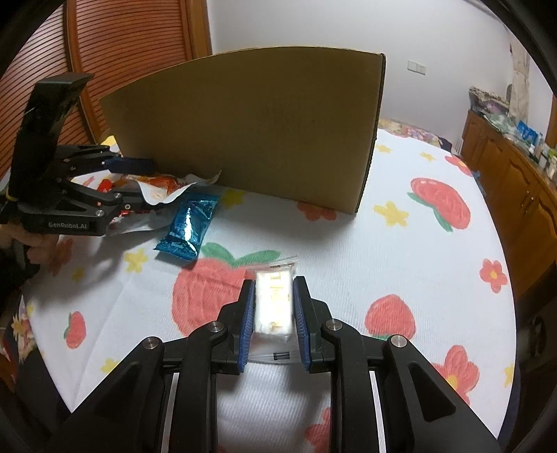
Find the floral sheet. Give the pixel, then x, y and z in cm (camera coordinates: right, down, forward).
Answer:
(400, 265), at (9.0, 2.4, 13.1)

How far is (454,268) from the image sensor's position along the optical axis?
121mm

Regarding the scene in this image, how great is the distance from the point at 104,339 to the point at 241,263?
123mm

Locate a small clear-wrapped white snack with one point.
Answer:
[273, 303]

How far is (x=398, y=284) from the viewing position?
0.401ft

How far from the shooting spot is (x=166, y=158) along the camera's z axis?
7.90 inches

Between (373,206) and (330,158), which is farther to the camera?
(373,206)

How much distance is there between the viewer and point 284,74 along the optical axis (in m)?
0.099

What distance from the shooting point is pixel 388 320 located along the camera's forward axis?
10.8 centimetres

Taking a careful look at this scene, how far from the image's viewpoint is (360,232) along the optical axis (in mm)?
153

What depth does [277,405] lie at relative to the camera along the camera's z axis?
0.272 ft

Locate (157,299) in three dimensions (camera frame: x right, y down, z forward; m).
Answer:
(-0.080, 0.047, 0.128)

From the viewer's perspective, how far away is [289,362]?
0.325ft

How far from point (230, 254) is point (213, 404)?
11.0 cm

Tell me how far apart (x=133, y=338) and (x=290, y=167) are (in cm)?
16.7

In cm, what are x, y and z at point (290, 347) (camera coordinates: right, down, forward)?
(0.9, 6.4, 10.4)

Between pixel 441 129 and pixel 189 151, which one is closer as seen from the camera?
pixel 189 151

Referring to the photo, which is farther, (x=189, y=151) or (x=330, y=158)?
(x=189, y=151)

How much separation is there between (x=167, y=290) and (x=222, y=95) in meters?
0.141
